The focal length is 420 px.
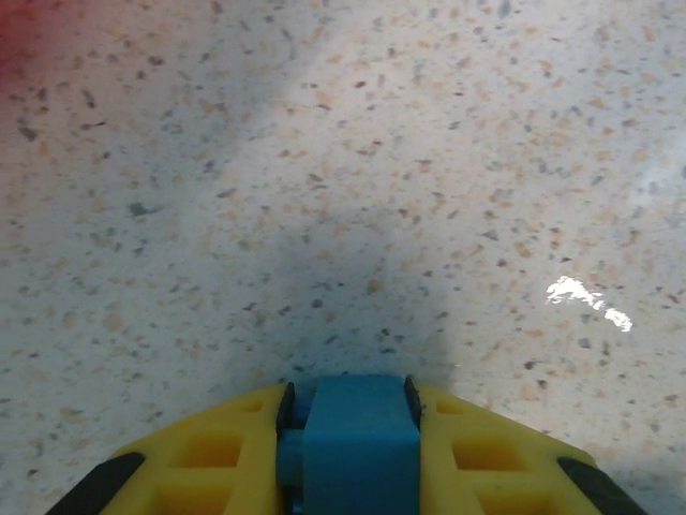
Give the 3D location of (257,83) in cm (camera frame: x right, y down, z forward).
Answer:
(-2.0, -4.1, 9.7)

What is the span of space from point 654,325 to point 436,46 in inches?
3.35

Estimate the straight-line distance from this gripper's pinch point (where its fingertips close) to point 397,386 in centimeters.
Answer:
1.3

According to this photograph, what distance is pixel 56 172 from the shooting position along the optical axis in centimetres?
9.7

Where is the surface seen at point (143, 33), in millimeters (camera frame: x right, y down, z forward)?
(-47, -52, 97)

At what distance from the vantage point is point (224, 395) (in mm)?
98

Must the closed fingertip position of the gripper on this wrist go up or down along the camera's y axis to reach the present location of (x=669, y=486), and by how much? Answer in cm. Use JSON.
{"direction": "down", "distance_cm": 2.1}

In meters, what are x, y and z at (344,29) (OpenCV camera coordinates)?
(0.000, -0.053, 0.098)

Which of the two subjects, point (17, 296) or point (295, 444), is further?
point (17, 296)

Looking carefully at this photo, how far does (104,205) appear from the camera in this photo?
0.097m

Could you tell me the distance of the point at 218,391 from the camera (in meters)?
0.098

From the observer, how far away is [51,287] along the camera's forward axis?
9.7cm

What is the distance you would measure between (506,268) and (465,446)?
0.152 ft

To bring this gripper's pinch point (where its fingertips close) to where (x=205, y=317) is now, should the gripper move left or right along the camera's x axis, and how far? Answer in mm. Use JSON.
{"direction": "left", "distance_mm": 34}

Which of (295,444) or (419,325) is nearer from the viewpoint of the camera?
(295,444)

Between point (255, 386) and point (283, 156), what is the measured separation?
5.5cm

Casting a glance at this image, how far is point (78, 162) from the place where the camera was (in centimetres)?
9.7

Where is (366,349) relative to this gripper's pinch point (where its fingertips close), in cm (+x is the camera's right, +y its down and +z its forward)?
(0.4, -1.2, 0.6)

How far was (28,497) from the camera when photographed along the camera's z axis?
9.8 cm

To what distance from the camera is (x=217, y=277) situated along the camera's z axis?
9.8cm

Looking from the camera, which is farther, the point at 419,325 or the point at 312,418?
the point at 419,325

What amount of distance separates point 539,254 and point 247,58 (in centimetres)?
8.3

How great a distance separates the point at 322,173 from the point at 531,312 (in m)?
0.060

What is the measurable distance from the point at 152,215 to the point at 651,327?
0.122m

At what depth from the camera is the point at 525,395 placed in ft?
0.327
